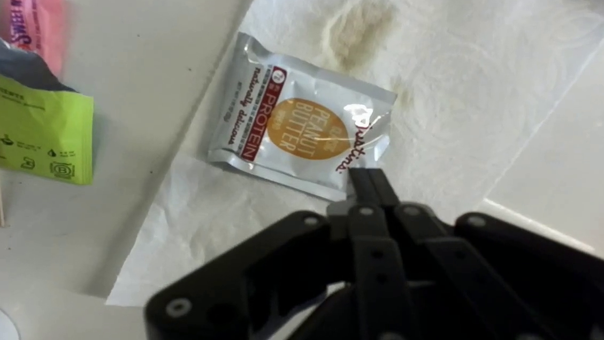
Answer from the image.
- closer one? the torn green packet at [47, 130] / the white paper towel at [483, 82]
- That would be the torn green packet.
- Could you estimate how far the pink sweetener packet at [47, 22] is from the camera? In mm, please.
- 191 mm, roughly.
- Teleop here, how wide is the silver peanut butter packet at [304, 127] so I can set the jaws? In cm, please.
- I'd put it at 6.8 cm.
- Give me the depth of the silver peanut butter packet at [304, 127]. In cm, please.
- 21.5 cm or so.
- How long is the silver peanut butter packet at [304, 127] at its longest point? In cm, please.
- Roughly 9.6 cm.
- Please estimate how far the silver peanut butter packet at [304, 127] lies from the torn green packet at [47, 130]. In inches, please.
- I get 5.0 in.
